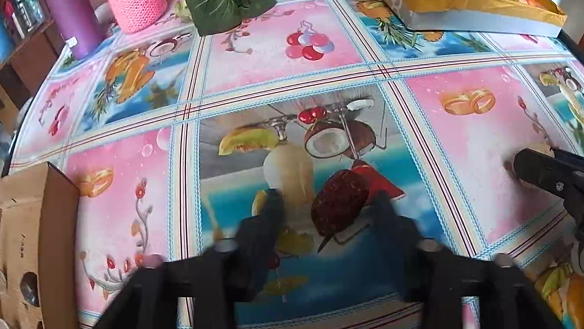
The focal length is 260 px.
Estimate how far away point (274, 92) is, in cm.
17.5
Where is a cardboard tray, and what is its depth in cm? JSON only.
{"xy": [423, 7], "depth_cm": 20.1}
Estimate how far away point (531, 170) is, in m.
0.115
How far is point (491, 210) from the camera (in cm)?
12.2
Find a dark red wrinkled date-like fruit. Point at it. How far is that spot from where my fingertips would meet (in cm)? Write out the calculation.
Where the fingertips would meet: at (327, 195), depth ≈ 13.1 cm
Dark red wrinkled date-like fruit: at (337, 204), depth ≈ 11.2 cm
Forward = object depth − fingertip depth = 11.2 − 13.1 = -1.9 cm
Right of the fingertips ≈ 0.4 cm
Down from the fingertips ≈ 0.0 cm
Total distance = √(forward² + right² + down²) = √((-1.9)² + 0.4² + 0.0²) = 1.9 cm
